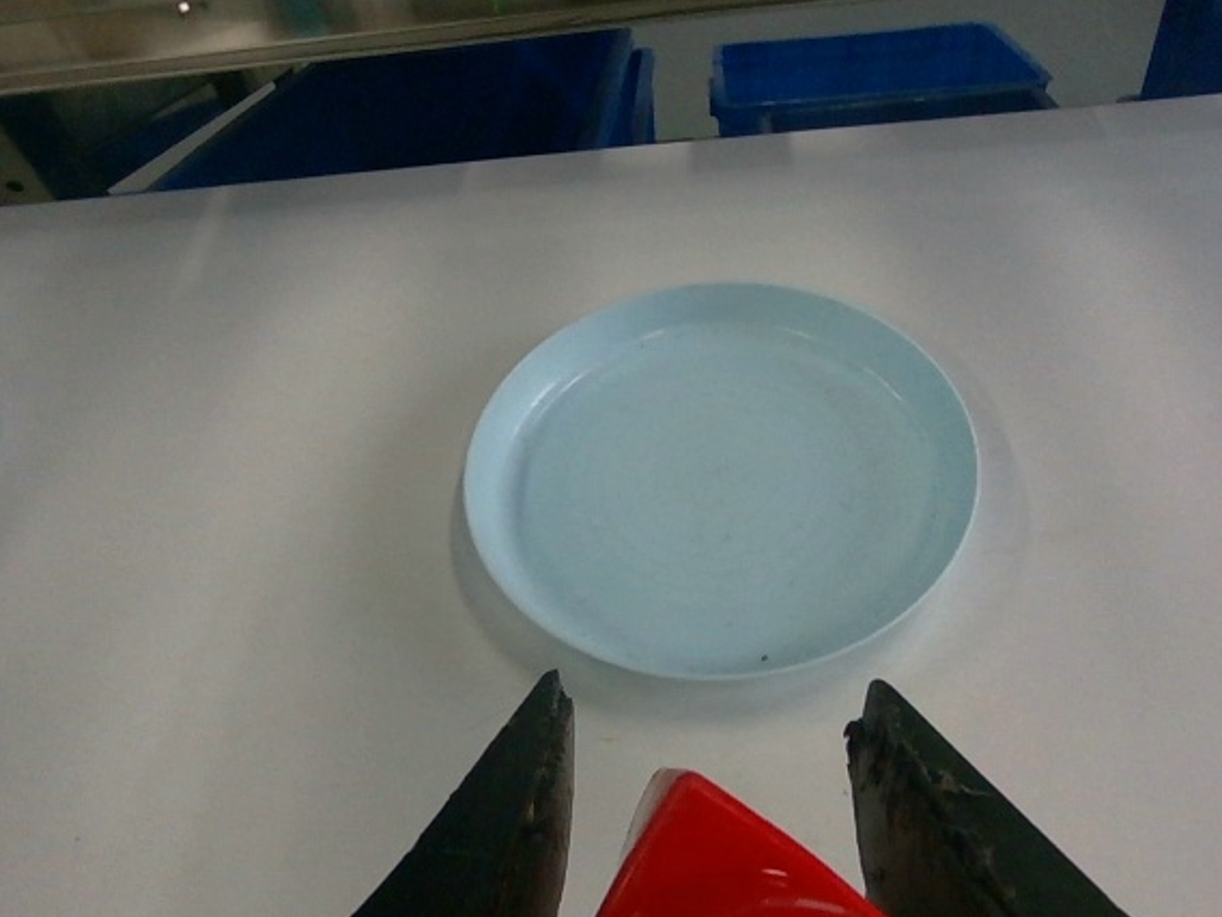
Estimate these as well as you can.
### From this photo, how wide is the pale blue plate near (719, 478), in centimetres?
My estimate is 18.5 cm.

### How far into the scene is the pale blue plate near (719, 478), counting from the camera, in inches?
13.1 in or so.

